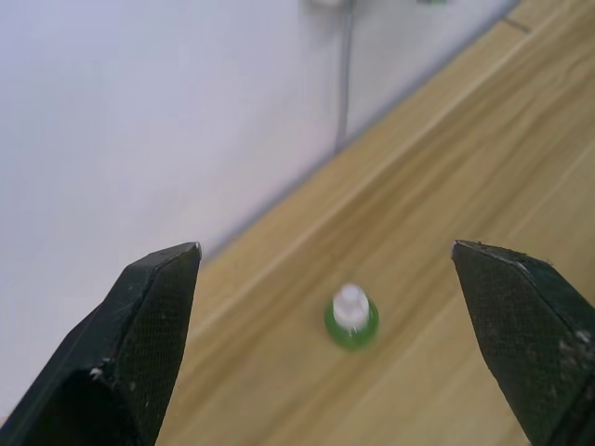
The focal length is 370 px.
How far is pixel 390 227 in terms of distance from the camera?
376 mm

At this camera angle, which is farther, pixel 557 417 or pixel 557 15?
pixel 557 15

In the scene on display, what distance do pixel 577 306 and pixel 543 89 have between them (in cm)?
45.5

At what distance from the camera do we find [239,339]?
346mm

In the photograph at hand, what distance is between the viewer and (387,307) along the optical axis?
335mm

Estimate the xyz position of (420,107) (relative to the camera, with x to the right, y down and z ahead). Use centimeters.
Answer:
(15.3, -13.8, 44.0)

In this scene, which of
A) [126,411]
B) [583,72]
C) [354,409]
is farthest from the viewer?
[583,72]

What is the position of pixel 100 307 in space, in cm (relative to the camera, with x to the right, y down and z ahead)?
(-3.5, 1.6, 6.7)

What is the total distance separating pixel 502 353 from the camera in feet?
0.259

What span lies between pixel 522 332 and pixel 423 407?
10.14 inches

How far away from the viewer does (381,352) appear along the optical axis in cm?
31.5

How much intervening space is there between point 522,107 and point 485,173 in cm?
10.3

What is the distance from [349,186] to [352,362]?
18.6 centimetres

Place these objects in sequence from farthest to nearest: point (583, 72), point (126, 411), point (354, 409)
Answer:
point (583, 72) → point (354, 409) → point (126, 411)

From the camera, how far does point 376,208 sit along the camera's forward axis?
389mm

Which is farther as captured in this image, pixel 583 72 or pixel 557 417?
pixel 583 72

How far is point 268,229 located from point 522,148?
285 millimetres

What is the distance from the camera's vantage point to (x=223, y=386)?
1.067 feet

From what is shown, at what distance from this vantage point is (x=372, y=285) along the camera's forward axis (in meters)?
0.349

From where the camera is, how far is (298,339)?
335 mm

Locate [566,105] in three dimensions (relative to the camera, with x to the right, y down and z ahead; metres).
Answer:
(0.300, -0.128, 0.397)

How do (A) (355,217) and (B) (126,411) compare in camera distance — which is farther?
(A) (355,217)

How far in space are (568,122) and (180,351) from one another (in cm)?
46.2
